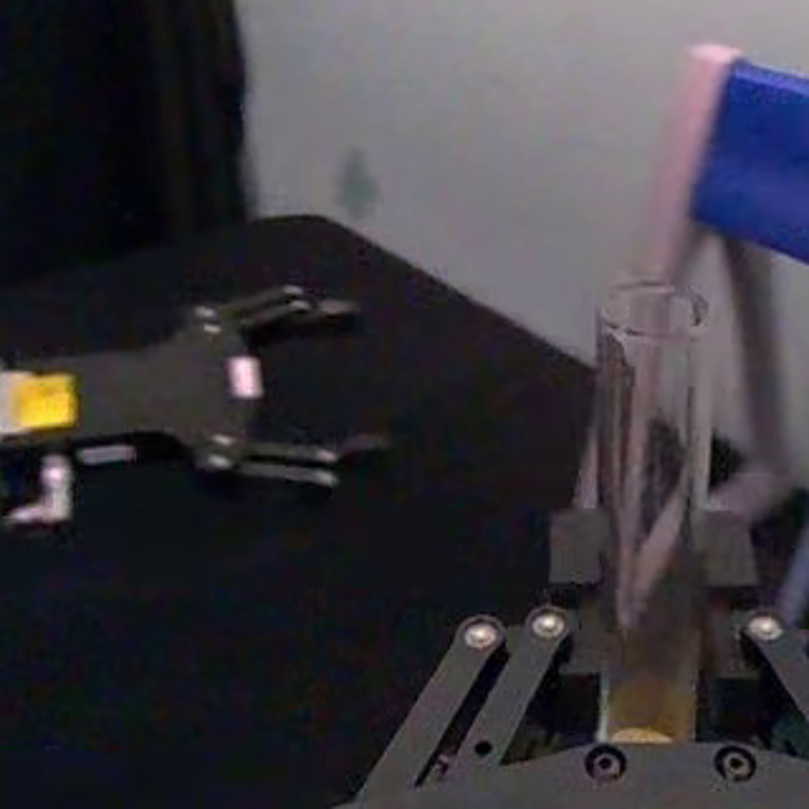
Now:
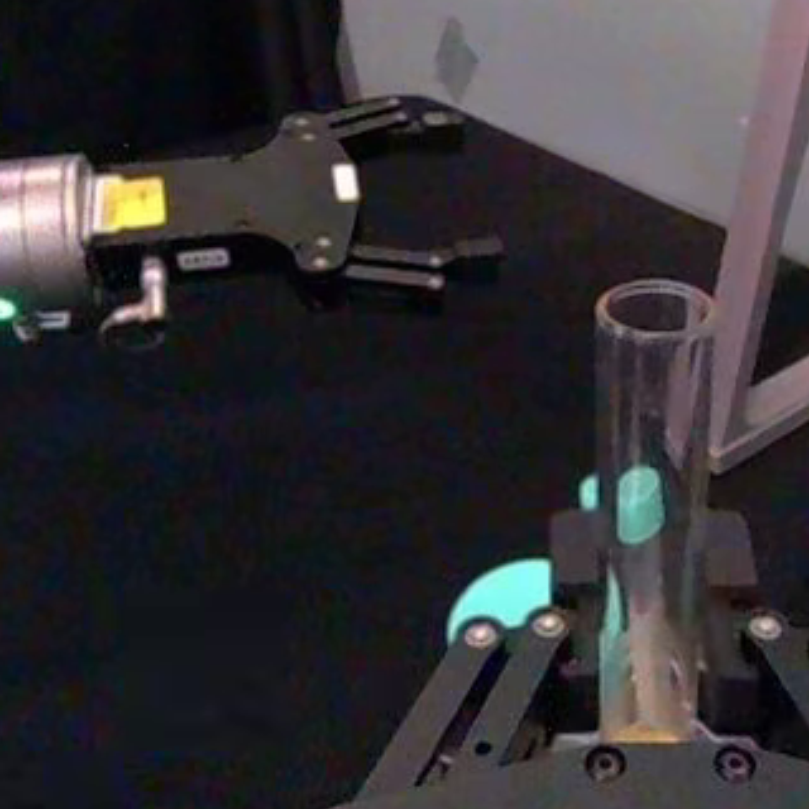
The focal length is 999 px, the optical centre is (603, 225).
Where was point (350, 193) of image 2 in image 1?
[251, 389]
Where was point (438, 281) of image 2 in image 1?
[331, 478]
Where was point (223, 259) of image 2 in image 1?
[125, 453]
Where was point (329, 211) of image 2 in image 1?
[230, 407]
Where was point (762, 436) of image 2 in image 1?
hidden
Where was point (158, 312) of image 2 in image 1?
[60, 512]
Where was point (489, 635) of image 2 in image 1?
on the gripper
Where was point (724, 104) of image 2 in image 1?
[606, 262]
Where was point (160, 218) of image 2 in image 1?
[66, 417]
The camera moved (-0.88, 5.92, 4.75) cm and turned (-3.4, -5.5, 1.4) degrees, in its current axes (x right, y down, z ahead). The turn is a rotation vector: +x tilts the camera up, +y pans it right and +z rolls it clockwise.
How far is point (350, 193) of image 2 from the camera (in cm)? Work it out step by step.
Same point in image 1: (251, 389)
Lens distortion: small
Corrected for the turn = (251, 389) rotated by (3.4, 5.5, -1.4) degrees = (361, 332)
Disparity in y = 332 - 193 = 139 px
Pixels from centre = 332 - 225 = 107 px
Depth = (focal length · move down - pixels from centre · move ahead) / disparity = (999 · 5.92 - 107 · 4.75) / 139 = (5914.08 - 508.25) / 139 = 5405.83 / 139 = 38.9 cm
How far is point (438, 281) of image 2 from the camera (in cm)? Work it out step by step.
Same point in image 1: (331, 478)
Lens distortion: small
Corrected for the turn = (331, 478) rotated by (3.4, 5.5, -1.4) degrees = (440, 416)
Disparity in y = 416 - 281 = 135 px
Pixels from centre = 416 - 225 = 191 px
Depth = (focal length · move down - pixels from centre · move ahead) / disparity = (999 · 5.92 - 191 · 4.75) / 135 = (5914.08 - 907.25) / 135 = 5006.83 / 135 = 37.1 cm
